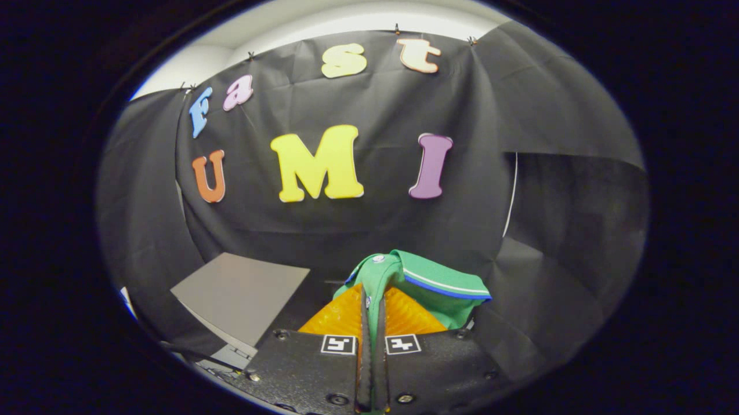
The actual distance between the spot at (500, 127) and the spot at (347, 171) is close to 62.4cm.
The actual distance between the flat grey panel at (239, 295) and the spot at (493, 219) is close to 90.4cm.
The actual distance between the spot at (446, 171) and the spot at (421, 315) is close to 65.9cm.
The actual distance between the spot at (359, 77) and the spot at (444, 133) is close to 41.7cm.
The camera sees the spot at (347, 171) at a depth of 67.6cm.
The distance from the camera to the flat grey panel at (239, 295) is 30.4cm.
